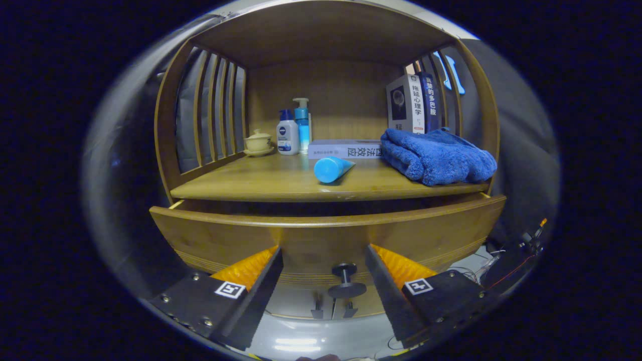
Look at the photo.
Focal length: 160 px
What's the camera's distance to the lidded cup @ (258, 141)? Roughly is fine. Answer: 15 inches
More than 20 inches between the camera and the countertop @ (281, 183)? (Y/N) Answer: N
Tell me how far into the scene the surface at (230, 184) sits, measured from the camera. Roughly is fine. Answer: 8 inches
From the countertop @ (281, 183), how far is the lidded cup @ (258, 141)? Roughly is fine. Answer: 10 inches
